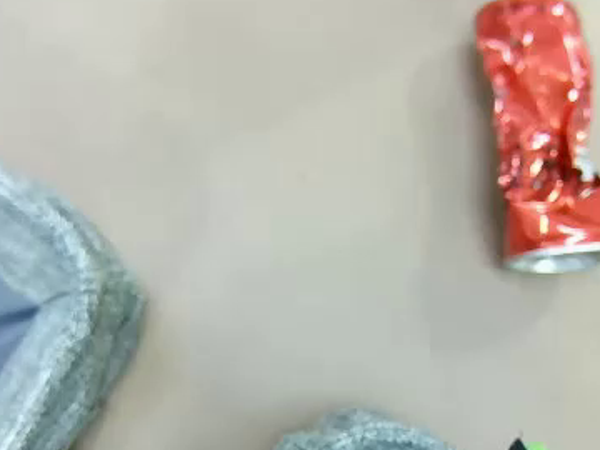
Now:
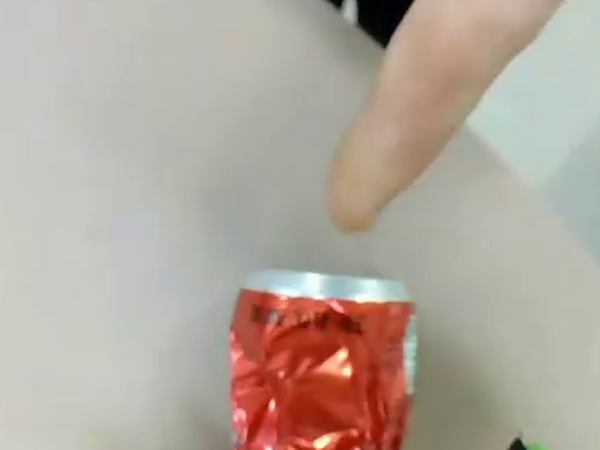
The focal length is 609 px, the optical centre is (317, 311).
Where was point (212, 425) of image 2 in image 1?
[456, 129]
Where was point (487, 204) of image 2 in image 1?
[584, 9]
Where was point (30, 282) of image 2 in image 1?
[308, 41]
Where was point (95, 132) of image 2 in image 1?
out of view
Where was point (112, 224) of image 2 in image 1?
[363, 7]
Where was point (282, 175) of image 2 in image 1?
out of view
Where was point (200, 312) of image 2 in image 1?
[434, 58]
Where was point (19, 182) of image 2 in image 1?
out of view
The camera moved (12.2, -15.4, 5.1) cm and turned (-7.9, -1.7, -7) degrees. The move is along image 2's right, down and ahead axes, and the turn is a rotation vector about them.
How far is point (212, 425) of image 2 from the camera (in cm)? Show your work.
In image 1: (456, 129)
Lens distortion: too large to triangulate
Depth by eye ≈ 20.8 cm
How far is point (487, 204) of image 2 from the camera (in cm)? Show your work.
In image 1: (584, 9)
Lens distortion: too large to triangulate
Depth by eye ≈ 21.8 cm
